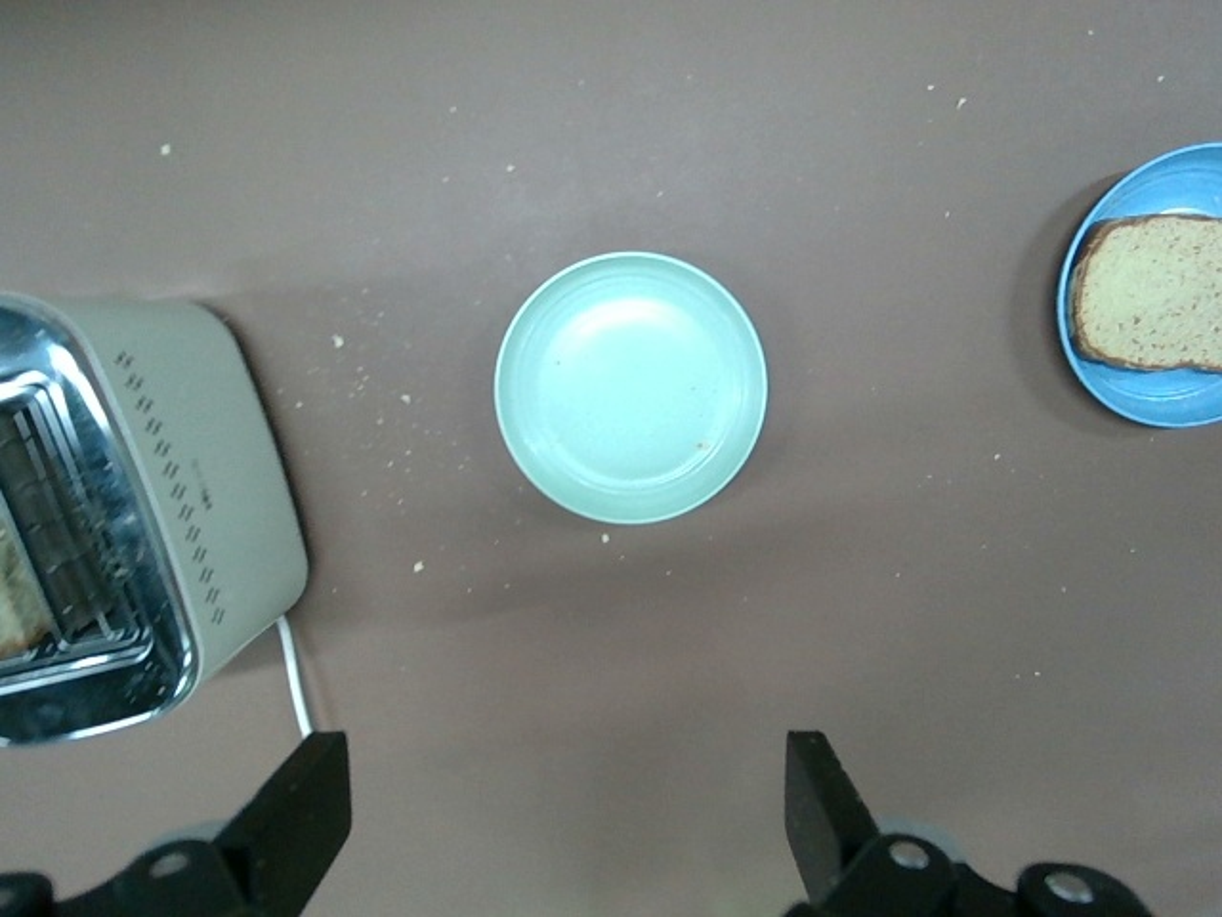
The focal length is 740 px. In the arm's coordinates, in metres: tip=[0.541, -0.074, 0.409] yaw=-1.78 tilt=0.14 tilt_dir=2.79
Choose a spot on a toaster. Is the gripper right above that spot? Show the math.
Toaster: pixel (155, 549)
Spot straight below the gripper: (614, 424)
Error right in the image: about -0.250 m
Error up in the image: about -0.034 m
Image right, in the arm's axes = (cos(yaw), sin(yaw)) = (cos(-1.78), sin(-1.78)) = (-0.208, -0.978)
Image up, in the arm's axes = (-sin(yaw), cos(yaw)) = (0.978, -0.208)
Move = error right * image right + error up * image up = -0.250 * (-0.208, -0.978) + (-0.034) * (0.978, -0.208) = (0.019, 0.252) m
New position = tip + move = (0.541, -0.074) + (0.019, 0.252) = (0.560, 0.178) m
Distance to move = sqrt(0.019^2 + 0.252^2) = 0.253 m
Lined up (within 0.02 m)? 0.253 >= 0.02, so no
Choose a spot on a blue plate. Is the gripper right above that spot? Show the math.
Blue plate: pixel (631, 363)
Spot straight below the gripper: (614, 424)
Error right in the image: about 0.013 m
Error up in the image: about 0.046 m
Image right, in the arm's axes = (cos(yaw), sin(yaw)) = (cos(-1.78), sin(-1.78)) = (-0.208, -0.978)
Image up, in the arm's axes = (-sin(yaw), cos(yaw)) = (0.978, -0.208)
Move = error right * image right + error up * image up = 0.013 * (-0.208, -0.978) + 0.046 * (0.978, -0.208) = (0.042, -0.022) m
New position = tip + move = (0.541, -0.074) + (0.042, -0.022) = (0.583, -0.096) m
Distance to move = sqrt(0.042^2 + (-0.022)^2) = 0.047 m
Lined up (within 0.02 m)? 0.047 >= 0.02, so no
